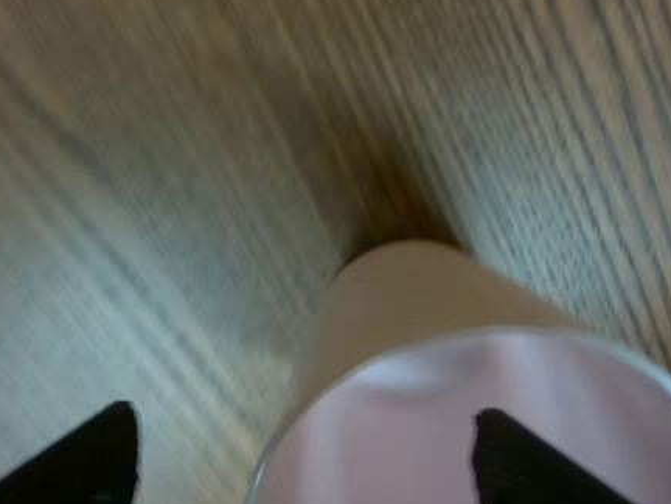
- Checking: how far is the point at x=412, y=61 from my camera right now?
Options: 252 mm | 139 mm | 77 mm
- 139 mm
- What's the straight distance from the point at x=490, y=371 over to the point at x=281, y=349?
Options: 67 mm | 21 mm | 38 mm
- 67 mm
- Tell which is farther away: the point at x=573, y=39 or the point at x=514, y=361.
Options: the point at x=573, y=39 | the point at x=514, y=361
- the point at x=514, y=361
- Checking: how far is the point at x=490, y=371 from my camera right now?
Options: 282 mm | 484 mm | 96 mm | 165 mm
- 165 mm
